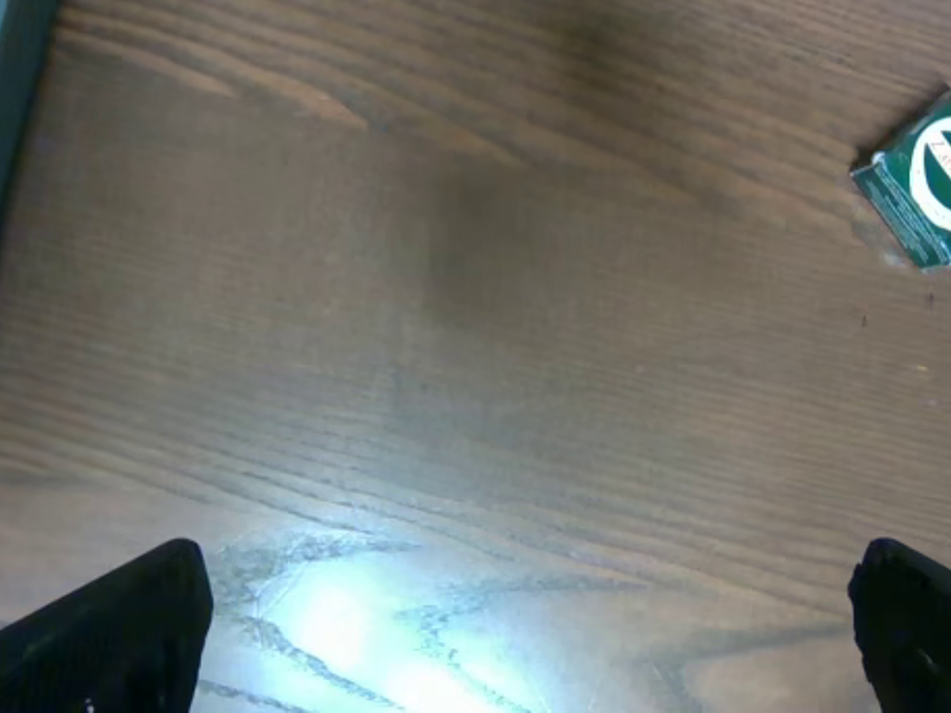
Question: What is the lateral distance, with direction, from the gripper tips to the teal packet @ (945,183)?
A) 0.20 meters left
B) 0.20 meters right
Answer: B

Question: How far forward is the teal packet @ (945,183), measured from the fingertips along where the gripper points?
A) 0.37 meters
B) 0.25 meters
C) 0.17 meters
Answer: B

